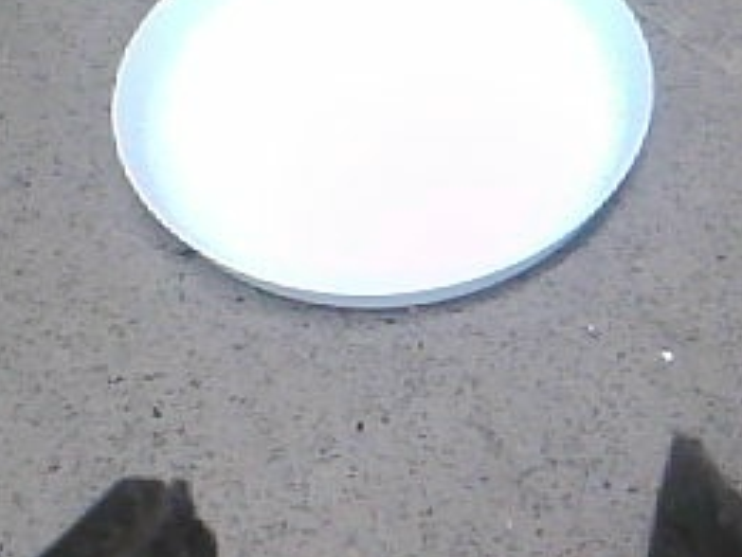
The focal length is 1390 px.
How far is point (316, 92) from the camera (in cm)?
49.6
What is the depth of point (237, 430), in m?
0.41
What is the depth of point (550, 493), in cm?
39.5
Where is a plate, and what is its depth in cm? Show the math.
Location: (379, 103)
Edges: (115, 106), (649, 106)
Apparent size = 649 - 115 = 534 px
Actual size ≈ 18.0 cm
Depth = focal length × actual size / apparent size = 1390 × 18.0 / 534 = 46.9 cm
